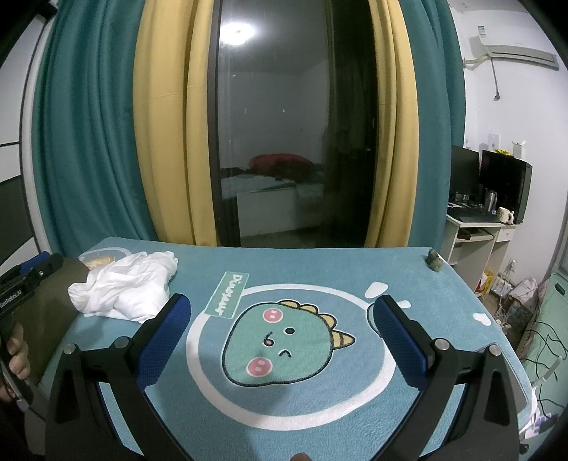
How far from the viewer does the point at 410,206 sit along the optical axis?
0.834 m

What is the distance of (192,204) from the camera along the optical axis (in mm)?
598

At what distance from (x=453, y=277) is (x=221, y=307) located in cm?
52.6

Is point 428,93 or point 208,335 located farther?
point 428,93

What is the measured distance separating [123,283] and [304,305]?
14.14 inches

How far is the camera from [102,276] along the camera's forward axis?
1.141 ft

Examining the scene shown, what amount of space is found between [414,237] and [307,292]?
0.813 m

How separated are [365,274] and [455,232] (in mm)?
862

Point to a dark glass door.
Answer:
(295, 124)

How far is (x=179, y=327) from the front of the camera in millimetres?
91

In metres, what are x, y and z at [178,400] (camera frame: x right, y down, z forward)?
(-0.131, 0.208, 0.195)

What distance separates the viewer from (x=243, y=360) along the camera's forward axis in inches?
10.54

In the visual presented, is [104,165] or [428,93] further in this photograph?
[428,93]

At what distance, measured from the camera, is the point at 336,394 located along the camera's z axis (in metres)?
0.211

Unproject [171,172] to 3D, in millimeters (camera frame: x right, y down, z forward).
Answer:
(-324, -188, 570)

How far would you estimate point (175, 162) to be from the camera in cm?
56.7

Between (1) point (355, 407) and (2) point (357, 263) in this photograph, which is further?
(2) point (357, 263)

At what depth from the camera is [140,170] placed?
0.567 metres
